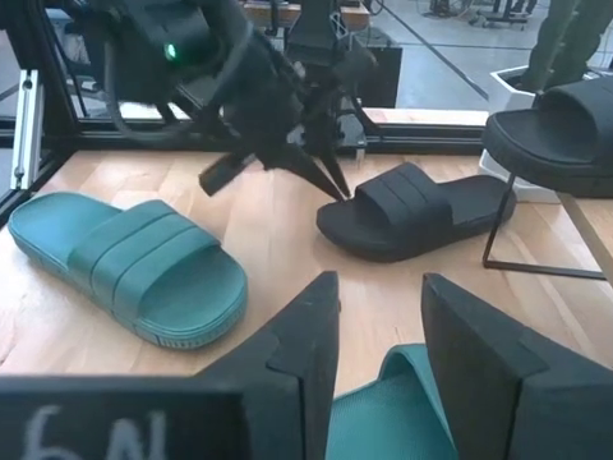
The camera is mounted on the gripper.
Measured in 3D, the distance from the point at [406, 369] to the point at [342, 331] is 8.6cm.
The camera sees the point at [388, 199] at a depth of 41.1cm.
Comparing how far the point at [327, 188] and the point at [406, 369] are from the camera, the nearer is the point at [406, 369].
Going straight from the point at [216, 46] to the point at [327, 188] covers 14.7cm.
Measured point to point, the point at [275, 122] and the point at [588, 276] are 34.5cm apart.
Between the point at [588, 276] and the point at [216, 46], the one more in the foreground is the point at [216, 46].
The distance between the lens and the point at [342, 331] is 35.1cm.
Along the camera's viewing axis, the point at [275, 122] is 33.5cm out.
